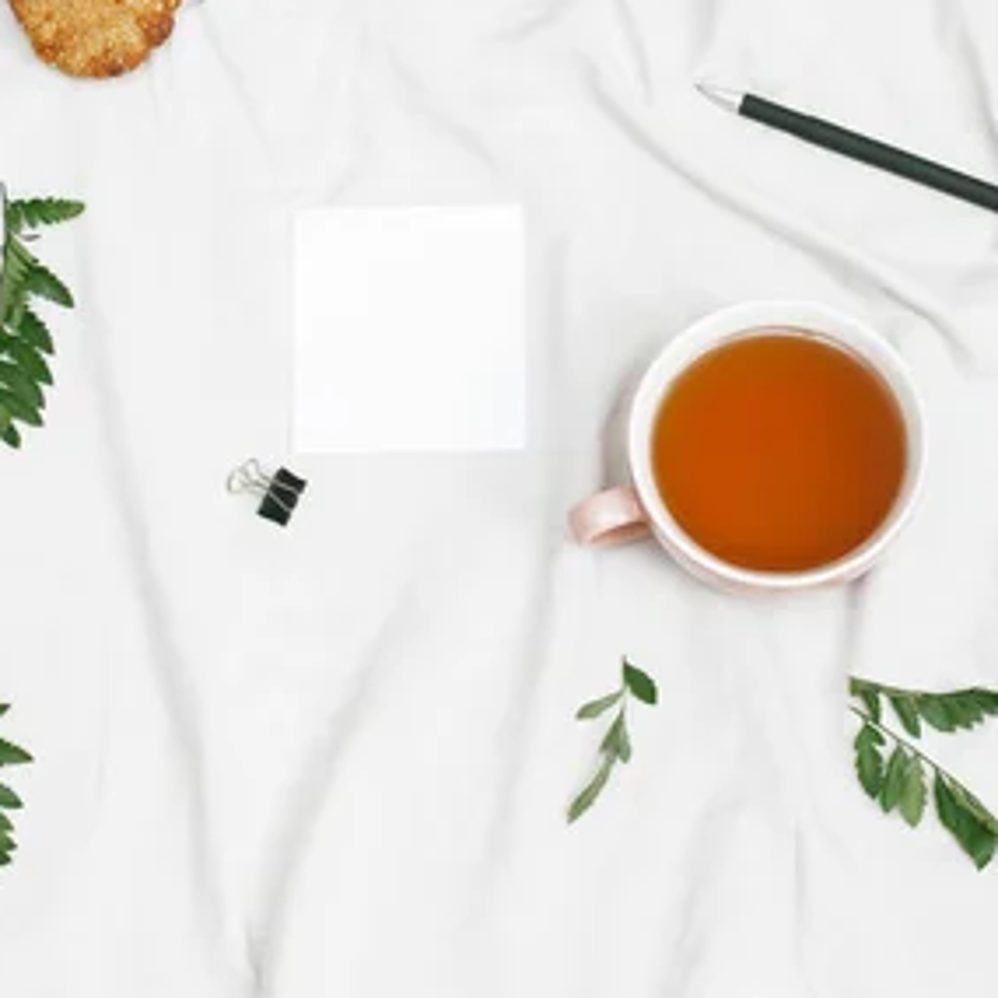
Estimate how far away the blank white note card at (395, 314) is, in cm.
74.7
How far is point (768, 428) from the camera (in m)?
0.67
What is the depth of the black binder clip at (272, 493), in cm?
72.0
